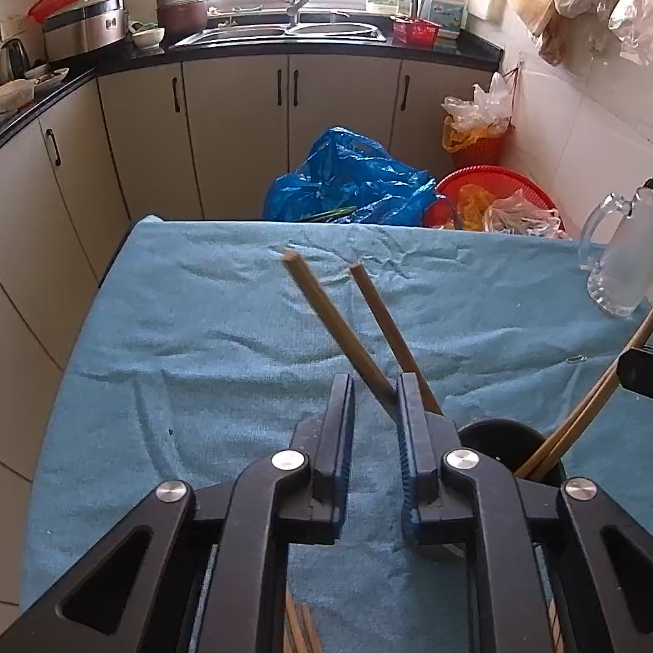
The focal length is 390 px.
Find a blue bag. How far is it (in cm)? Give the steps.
Position in the image: (349, 172)
Endpoints: (287, 173), (433, 178)
Apparent span = sqrt((433 - 287)**2 + (178 - 173)**2) = 146 px
Actual span ~ 27.7 cm
Depth = focal length * actual span / apparent span = 390 * 27.7 / 146 = 74.0 cm
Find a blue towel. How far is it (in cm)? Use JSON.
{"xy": [199, 358], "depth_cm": 31.4}
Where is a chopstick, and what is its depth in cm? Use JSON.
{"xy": [554, 448], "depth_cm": 18.2}
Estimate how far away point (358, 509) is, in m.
0.245
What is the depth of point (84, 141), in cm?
96.6
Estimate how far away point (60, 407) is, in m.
0.246
